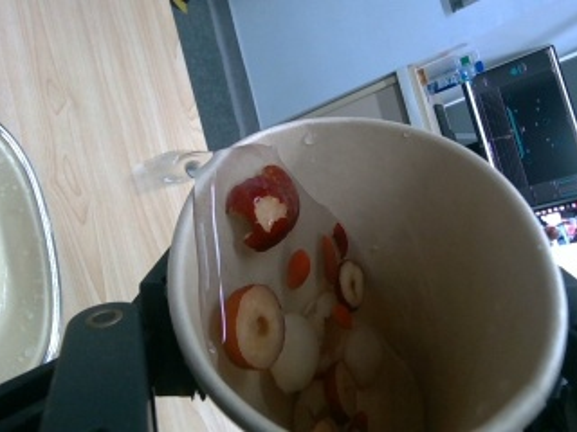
I'd like the distance from the camera to point [442, 184]. (in m)

0.096 metres

What's the depth of the strainer insert @ [35, 225] in this frame? (in m)

0.190 metres

What's the camera depth reading for point [473, 285]? (in m)

0.091 metres

Could you check which is nearer to the camera, point [478, 292] or point [372, 78]?

point [478, 292]

How far does the camera sit from point [60, 130]? (in m)

0.350 metres

